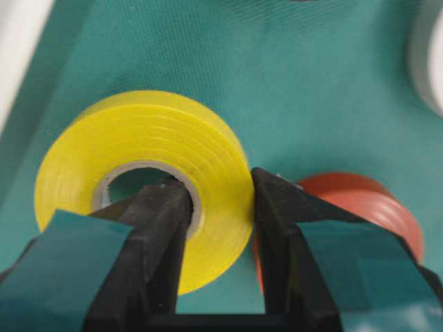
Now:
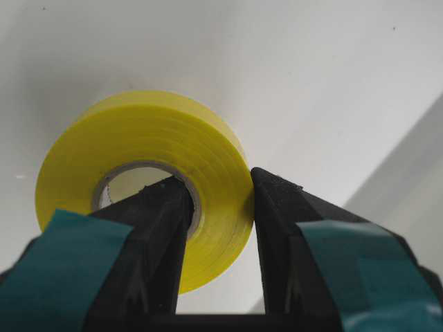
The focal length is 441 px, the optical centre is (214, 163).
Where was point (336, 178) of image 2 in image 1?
out of view
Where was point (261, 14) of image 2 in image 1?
out of view
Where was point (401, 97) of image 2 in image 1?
out of view
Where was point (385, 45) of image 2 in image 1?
out of view
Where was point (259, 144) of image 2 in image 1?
out of view
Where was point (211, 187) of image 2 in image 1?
moved
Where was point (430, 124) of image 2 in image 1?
out of view
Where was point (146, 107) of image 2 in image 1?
moved
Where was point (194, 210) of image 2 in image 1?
moved
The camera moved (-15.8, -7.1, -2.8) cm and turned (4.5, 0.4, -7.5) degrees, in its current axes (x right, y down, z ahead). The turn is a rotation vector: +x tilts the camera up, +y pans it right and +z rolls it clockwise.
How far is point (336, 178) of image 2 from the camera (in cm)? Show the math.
In image 1: out of view, so can't triangulate
Depth by eye ~ 19.2 cm
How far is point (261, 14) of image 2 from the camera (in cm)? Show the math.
In image 1: out of view, so can't triangulate
Depth by eye ~ 16.8 cm
